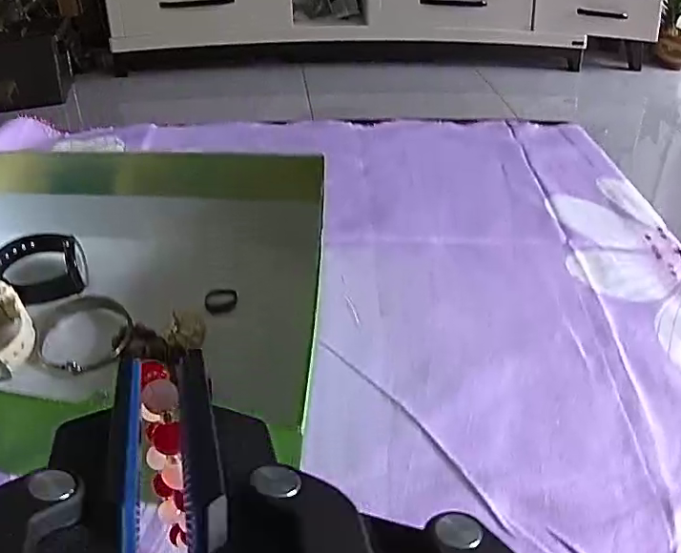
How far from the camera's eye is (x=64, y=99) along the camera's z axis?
1633 mm

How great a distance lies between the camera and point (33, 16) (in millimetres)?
1648

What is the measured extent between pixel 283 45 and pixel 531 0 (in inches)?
34.83

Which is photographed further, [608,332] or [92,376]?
[608,332]

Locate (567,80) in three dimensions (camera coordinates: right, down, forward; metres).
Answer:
(0.858, -0.656, 1.929)

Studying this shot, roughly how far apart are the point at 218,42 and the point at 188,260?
1.58 meters

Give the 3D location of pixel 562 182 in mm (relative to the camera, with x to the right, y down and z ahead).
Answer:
(202, -76, 495)

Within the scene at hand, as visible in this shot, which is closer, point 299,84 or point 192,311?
point 192,311

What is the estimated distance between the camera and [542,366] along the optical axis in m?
0.34

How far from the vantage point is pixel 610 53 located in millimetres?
2093

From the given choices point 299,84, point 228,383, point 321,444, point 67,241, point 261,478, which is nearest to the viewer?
point 261,478

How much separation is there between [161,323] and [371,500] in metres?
0.17

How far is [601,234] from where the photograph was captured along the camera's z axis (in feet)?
1.44

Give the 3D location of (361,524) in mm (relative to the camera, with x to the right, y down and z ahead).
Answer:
(4, 31, 71)

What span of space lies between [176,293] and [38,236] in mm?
108

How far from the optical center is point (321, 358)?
1.092 feet

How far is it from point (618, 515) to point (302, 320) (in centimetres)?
21.6

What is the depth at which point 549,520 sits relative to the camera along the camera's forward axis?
0.26 m

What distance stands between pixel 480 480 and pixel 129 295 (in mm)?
239

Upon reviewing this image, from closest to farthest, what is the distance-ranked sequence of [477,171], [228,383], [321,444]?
[321,444], [228,383], [477,171]

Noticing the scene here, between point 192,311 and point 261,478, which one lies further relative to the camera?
point 192,311

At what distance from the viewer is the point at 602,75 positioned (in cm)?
199.4

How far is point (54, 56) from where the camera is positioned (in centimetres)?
152.2
